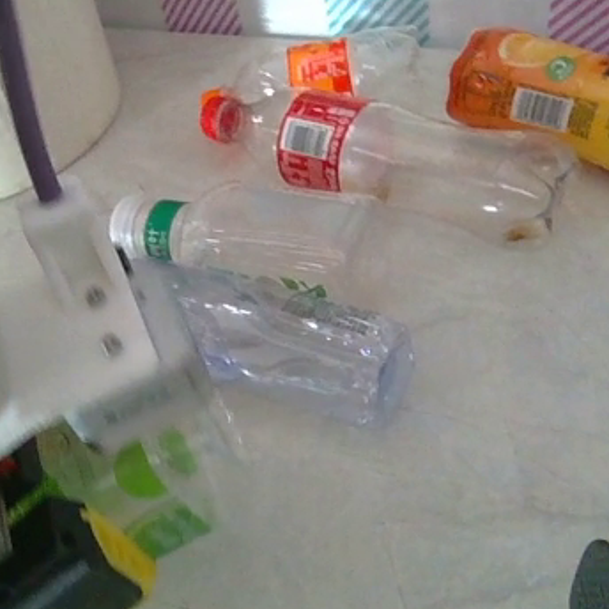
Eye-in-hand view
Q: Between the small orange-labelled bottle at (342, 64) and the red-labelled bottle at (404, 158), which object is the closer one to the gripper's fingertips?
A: the red-labelled bottle
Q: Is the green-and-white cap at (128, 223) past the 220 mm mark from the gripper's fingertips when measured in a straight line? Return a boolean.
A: true
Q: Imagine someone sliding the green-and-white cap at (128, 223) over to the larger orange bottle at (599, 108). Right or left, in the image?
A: right
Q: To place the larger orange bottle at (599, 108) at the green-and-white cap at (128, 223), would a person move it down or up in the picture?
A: down
